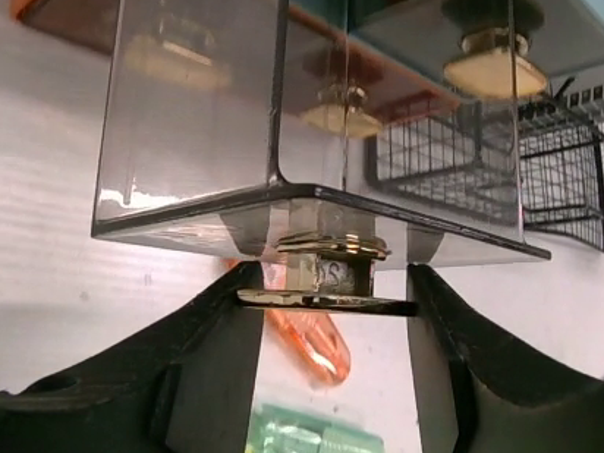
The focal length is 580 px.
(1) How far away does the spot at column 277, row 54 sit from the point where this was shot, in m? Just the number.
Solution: 0.090
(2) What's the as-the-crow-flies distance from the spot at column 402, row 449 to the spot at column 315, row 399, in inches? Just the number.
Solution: 2.9
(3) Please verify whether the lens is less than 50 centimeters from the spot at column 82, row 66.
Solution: Yes
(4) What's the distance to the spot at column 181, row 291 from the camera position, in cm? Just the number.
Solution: 22.7
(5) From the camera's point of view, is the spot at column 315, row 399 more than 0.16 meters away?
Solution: Yes
